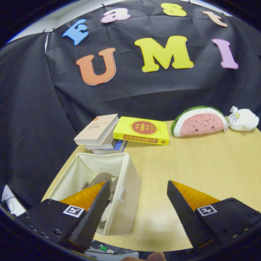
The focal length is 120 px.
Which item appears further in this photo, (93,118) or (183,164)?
(93,118)

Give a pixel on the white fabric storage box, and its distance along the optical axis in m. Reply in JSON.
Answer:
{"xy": [128, 188], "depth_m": 0.264}

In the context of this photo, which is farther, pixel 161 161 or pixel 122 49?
pixel 122 49

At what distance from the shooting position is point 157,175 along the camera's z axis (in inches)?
15.90

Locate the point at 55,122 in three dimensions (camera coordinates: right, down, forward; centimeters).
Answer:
(-67.2, -8.5, 87.8)

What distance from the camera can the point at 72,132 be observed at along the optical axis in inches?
41.28

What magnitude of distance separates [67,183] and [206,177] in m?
0.479

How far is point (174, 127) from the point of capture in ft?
1.849

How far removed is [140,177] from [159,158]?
129mm

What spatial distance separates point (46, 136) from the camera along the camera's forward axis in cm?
79.8

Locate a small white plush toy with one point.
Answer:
[243, 119]

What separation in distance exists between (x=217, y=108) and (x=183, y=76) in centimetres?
39.5

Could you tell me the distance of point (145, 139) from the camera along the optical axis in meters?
0.552

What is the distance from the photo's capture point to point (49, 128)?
831 millimetres

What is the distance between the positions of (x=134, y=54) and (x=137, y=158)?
74.2 centimetres

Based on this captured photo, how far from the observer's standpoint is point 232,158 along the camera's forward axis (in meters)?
0.338

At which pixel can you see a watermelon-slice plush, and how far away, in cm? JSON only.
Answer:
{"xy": [199, 121], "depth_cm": 48.9}

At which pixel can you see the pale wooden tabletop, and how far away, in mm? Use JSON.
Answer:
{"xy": [218, 163], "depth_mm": 353}

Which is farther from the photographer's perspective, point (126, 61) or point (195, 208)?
point (126, 61)

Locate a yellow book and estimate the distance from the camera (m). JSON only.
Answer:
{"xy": [141, 131], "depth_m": 0.581}

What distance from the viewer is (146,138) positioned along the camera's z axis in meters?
0.550

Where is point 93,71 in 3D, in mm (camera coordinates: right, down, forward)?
(-299, -514, 753)
